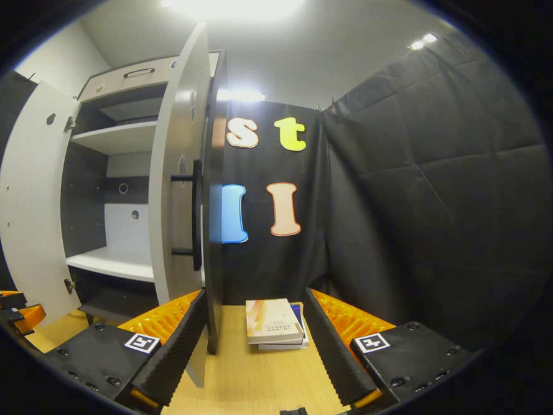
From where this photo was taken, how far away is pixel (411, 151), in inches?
24.4
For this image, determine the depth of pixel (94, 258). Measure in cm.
42.6
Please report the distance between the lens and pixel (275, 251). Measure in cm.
100.5
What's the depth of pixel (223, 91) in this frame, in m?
0.513
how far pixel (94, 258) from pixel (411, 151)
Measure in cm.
122.6
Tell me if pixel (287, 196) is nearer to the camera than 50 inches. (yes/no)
yes
